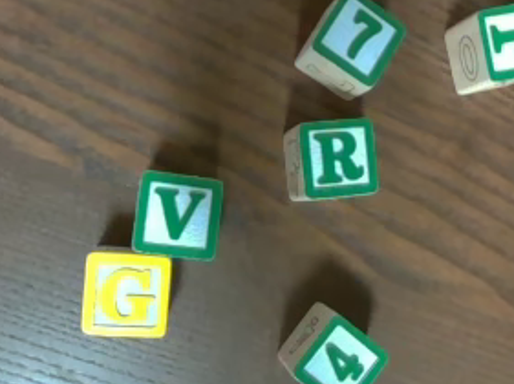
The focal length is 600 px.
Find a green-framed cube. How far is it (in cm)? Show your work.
Pixel: (180, 198)
Edges: (172, 257), (184, 176)
Size in pixels = √((184 − 172)² + (257 − 176)²) = 82 px
Actual size ≈ 3.0 cm
Distance from the camera = focal length × actual size / size in pixels = 600 × 3.0 / 82 = 22.0 cm
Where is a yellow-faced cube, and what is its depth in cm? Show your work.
Pixel: (127, 278)
Edges: (85, 291), (169, 298)
Size in pixels = √((169 − 85)² + (298 − 291)²) = 84 px
Actual size ≈ 3.0 cm
Distance from the camera = focal length × actual size / size in pixels = 600 × 3.0 / 84 = 21.4 cm
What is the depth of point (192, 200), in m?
0.22
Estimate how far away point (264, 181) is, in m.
0.26
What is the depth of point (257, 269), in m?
0.26
